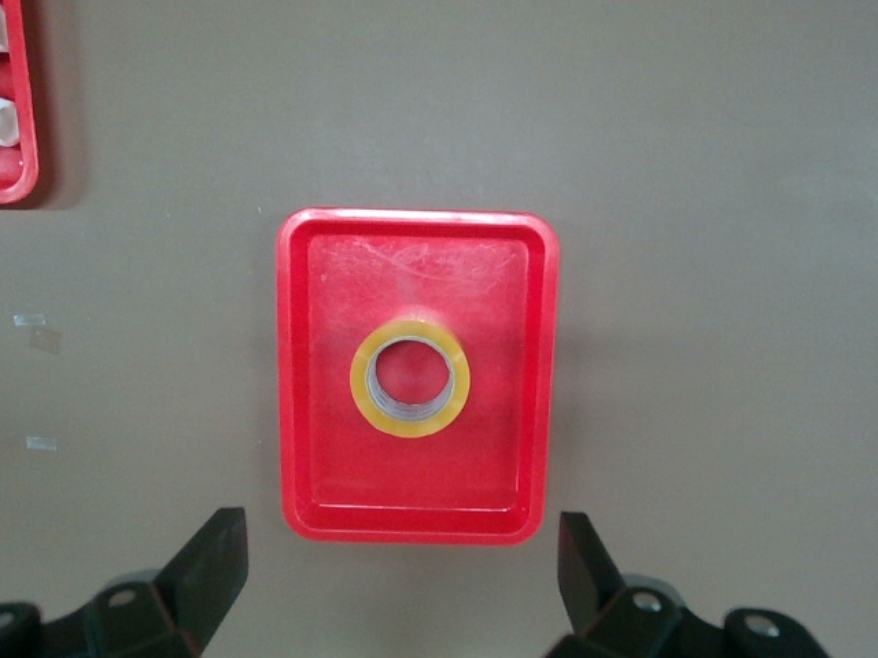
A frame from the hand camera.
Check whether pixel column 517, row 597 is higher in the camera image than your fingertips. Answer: No.
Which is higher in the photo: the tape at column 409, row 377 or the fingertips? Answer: The tape at column 409, row 377 is higher in the photo.
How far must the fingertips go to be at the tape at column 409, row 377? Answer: Looks like 14.9 inches.
